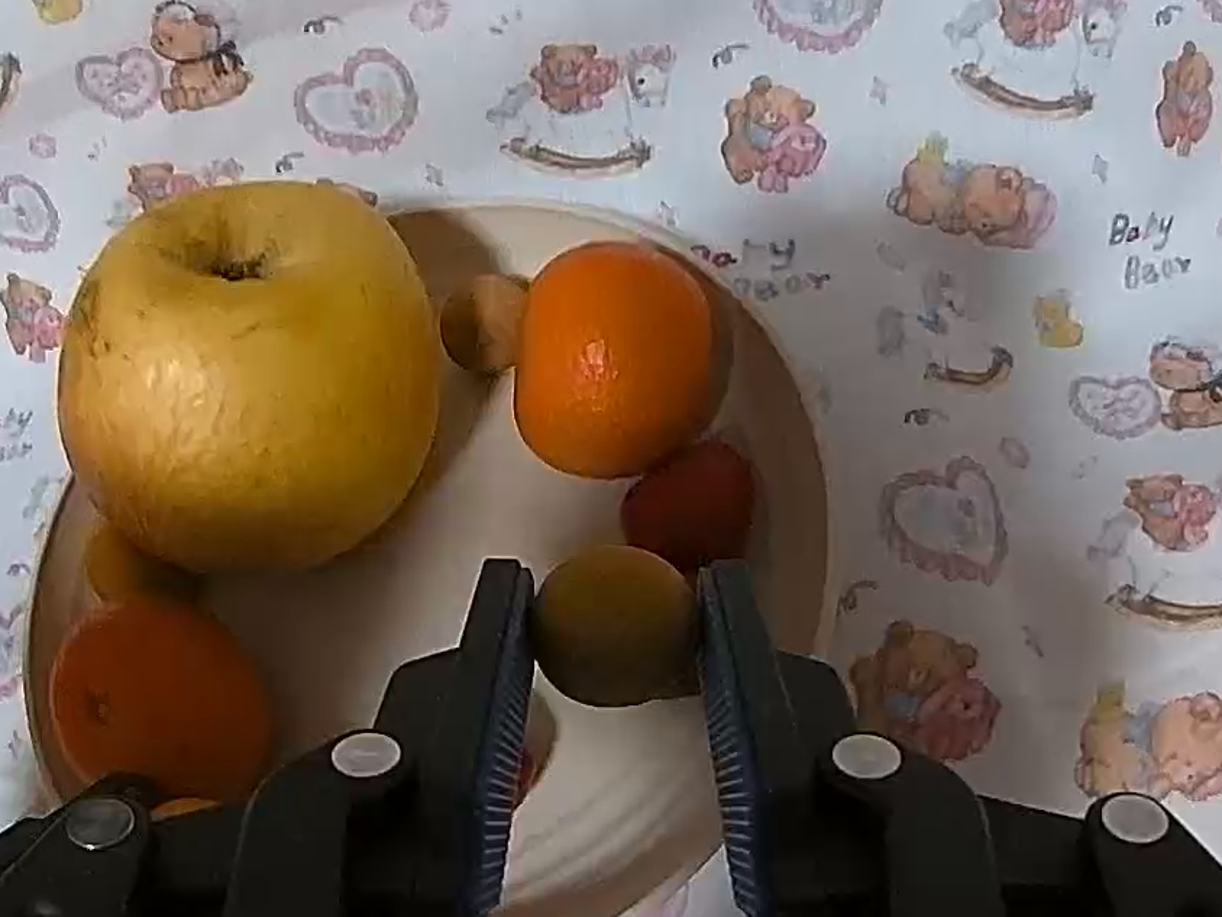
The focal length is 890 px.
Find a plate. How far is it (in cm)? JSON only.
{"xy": [618, 820], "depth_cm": 15.1}
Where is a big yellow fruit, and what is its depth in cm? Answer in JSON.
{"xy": [249, 349], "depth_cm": 15.3}
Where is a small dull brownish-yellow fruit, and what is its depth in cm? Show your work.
Position in the image: (611, 610)
Edge pixels: (609, 545), (616, 704)
Size in pixels = sqrt((616 - 609)^2 + (704 - 545)^2) = 159 px
Actual size: about 2.2 cm
Distance from the camera = focal length * actual size / size in pixels = 890 * 2.2 / 159 = 12.3 cm
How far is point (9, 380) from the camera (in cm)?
27.9
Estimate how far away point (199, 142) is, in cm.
23.8
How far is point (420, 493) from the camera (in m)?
0.208
